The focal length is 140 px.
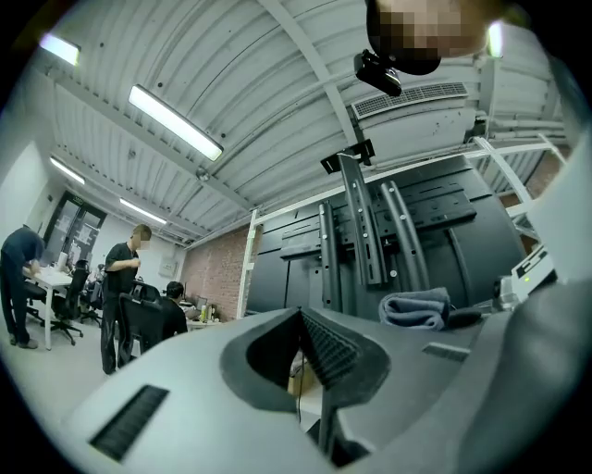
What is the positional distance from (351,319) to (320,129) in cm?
183.5

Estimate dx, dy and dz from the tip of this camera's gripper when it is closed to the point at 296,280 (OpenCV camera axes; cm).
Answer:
(-0.3, 11.7, 45.3)

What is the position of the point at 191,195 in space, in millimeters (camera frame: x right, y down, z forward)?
(-2143, -885, 2433)

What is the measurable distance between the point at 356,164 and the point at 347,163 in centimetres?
4.4

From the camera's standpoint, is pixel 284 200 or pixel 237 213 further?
pixel 237 213

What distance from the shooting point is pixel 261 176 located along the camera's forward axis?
6.769 feet

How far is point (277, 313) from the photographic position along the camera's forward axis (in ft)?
0.32

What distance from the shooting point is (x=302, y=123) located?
1.31 m

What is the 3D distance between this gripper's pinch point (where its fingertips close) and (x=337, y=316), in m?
0.03

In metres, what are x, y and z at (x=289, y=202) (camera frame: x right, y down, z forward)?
(-0.084, -0.590, 2.220)

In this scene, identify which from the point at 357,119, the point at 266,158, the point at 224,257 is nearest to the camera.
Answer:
the point at 357,119

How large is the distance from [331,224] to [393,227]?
0.18 m

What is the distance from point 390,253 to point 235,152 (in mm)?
2078

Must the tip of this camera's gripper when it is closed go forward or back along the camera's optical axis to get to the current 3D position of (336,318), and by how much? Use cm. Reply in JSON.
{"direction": "back", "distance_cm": 2.3}

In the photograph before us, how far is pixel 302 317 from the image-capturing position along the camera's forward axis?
0.328 feet

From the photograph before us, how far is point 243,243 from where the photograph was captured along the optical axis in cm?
247.2

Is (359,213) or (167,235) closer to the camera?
(359,213)

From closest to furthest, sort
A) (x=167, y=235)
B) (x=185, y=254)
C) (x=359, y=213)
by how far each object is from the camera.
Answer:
(x=359, y=213) < (x=167, y=235) < (x=185, y=254)

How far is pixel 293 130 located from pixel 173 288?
2333 mm

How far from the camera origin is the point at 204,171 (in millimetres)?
1518

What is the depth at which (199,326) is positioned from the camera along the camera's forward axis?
155.0 cm

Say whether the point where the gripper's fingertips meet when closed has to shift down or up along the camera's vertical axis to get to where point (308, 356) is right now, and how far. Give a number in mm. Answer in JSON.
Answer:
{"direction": "down", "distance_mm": 37}

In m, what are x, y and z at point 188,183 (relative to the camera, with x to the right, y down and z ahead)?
(-1.978, -1.019, 2.129)

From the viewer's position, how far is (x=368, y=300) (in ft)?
1.14

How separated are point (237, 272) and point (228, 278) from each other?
29.5 cm

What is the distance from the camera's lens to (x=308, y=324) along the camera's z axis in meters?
0.09
